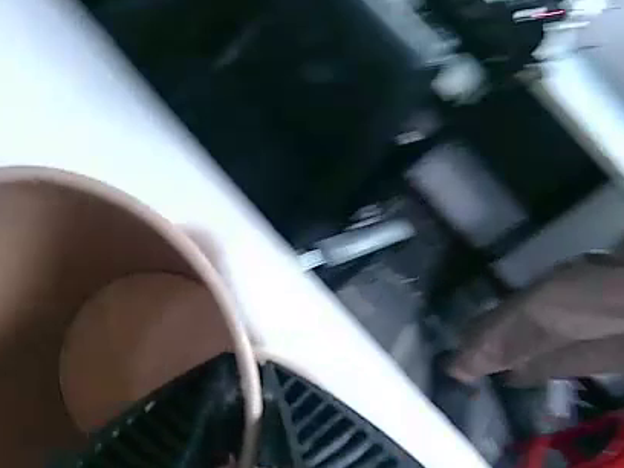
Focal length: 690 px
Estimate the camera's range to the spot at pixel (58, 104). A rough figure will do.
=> ~54 cm.
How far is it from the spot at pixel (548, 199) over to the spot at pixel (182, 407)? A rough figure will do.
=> ~185 cm.
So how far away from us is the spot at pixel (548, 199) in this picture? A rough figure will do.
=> ~184 cm.
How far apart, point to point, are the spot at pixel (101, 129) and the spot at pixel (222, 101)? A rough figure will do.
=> ~18 cm.
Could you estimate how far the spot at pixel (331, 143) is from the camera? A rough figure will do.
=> ~67 cm.
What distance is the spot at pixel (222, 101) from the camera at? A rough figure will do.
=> ~70 cm.
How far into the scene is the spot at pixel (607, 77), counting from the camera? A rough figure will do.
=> ~199 cm.
